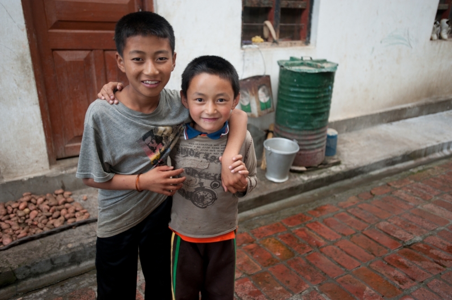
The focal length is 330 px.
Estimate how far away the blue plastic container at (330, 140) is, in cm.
444.9
